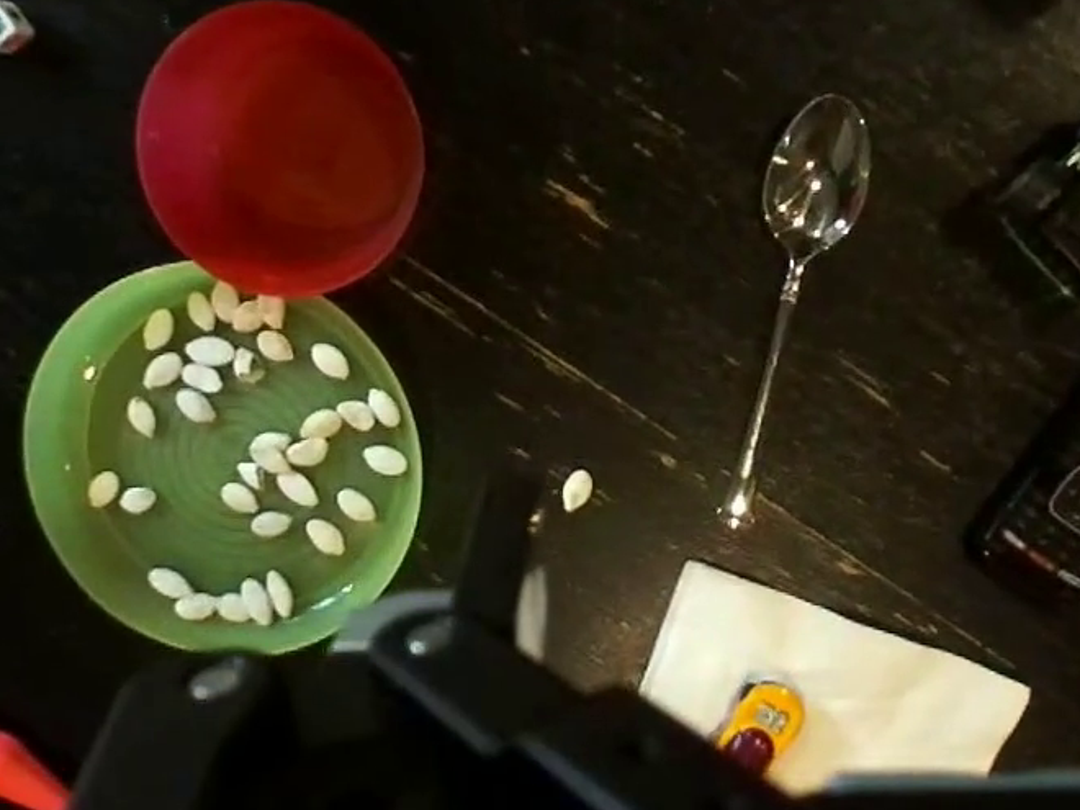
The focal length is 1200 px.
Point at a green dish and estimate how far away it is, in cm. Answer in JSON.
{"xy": [190, 534], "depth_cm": 56.8}
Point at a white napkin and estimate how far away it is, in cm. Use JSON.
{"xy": [910, 711], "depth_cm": 55.2}
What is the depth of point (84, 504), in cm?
56.5
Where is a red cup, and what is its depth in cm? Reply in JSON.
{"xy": [279, 121], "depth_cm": 53.0}
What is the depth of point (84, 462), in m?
0.564
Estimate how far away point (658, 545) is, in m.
0.555
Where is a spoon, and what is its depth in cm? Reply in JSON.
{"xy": [815, 182], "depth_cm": 48.8}
